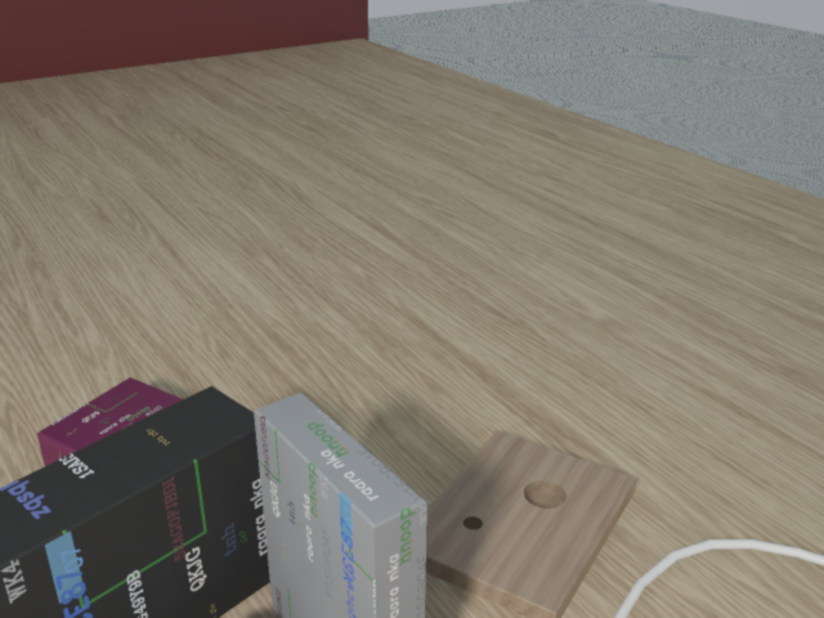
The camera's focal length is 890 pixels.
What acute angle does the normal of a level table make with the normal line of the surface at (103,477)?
about 0°
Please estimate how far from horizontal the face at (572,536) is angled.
about 0°
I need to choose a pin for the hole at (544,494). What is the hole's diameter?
about 20 mm
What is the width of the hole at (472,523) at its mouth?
about 9 mm
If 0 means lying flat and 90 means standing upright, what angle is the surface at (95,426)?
about 0°
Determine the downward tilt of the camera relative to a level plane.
about 28°
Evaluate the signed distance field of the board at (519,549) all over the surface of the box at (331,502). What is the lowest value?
about 39 mm
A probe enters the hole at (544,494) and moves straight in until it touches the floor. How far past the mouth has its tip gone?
about 7 mm
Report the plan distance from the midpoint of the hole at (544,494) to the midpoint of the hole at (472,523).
about 41 mm
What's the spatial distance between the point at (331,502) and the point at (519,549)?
about 133 mm
